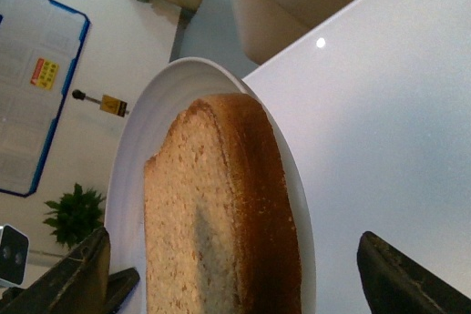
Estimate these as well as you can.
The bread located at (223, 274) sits 1.5 centimeters from the gripper's fingertips.
